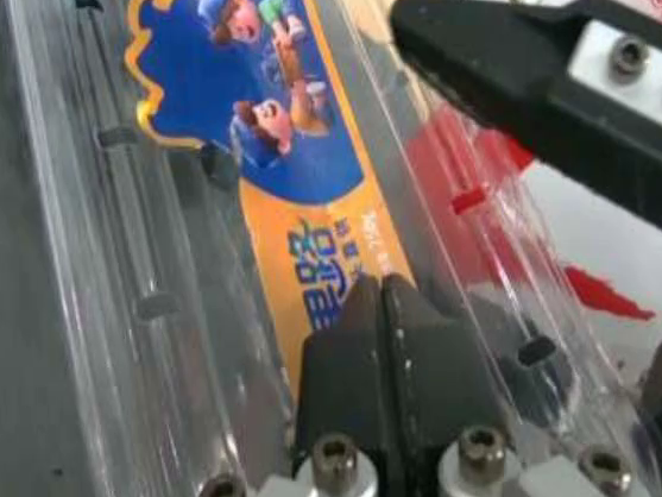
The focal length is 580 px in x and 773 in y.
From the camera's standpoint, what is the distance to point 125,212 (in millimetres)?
169

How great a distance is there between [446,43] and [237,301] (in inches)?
4.01

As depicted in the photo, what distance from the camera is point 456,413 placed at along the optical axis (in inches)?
4.10

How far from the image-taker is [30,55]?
17.1cm

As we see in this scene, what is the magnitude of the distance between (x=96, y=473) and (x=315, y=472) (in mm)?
62

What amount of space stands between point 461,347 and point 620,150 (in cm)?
4.4

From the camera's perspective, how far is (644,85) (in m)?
0.088

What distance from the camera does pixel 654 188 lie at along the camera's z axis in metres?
0.087

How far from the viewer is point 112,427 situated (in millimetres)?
137

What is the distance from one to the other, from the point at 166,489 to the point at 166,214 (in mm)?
67

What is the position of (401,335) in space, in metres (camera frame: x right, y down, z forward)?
(0.015, 0.014, 0.121)

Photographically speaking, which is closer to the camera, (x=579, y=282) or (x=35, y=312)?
(x=35, y=312)

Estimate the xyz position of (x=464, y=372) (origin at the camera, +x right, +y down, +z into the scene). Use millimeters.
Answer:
(26, 18, 112)

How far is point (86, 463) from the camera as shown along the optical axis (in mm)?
129

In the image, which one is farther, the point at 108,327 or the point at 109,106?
the point at 109,106

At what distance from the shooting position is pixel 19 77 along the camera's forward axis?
165mm

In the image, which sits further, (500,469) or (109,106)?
(109,106)

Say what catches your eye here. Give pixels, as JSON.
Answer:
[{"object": "clear ribbed lid", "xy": [238, 131]}]
